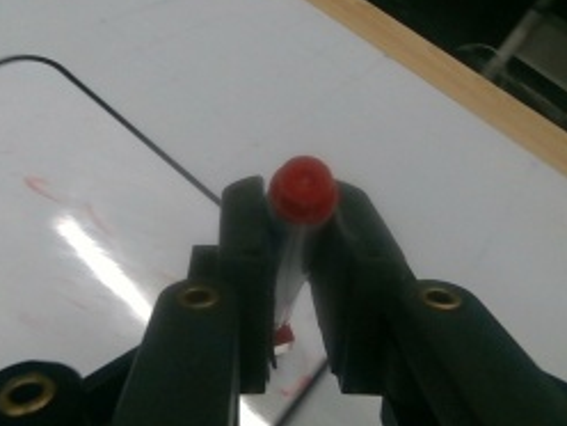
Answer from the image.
The red-capped marker located at <302, 191> lies at roughly nine centimetres from the camera.
The depth of the spot at <227, 344> is six centimetres.
The depth of the spot at <398, 262> is eight centimetres.
The camera is separated from the spot at <126, 227> by twenty centimetres.
The spot at <216, 358> is at a depth of six centimetres.
The real-world distance between the red-capped marker located at <302, 191> and the spot at <227, 344> is approximately three centimetres.
